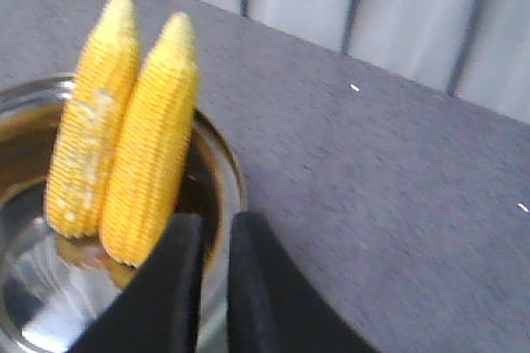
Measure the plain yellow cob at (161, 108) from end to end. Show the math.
Physical span ≈ 18.0 cm
Edge pixels: (125, 262), (184, 14)
Apparent span = sqrt((184 - 125)^2 + (262 - 14)^2) = 255 px
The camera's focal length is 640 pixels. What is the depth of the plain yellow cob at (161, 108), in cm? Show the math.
Depth = focal length * physical span / apparent span = 640 * 18.0 / 255 = 45.2 cm
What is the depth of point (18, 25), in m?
0.759
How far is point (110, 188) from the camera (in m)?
0.460
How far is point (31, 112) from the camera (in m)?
0.494
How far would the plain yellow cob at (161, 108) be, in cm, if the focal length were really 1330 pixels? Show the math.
Depth = focal length * physical span / apparent span = 1330 * 18.0 / 255 = 93.9 cm
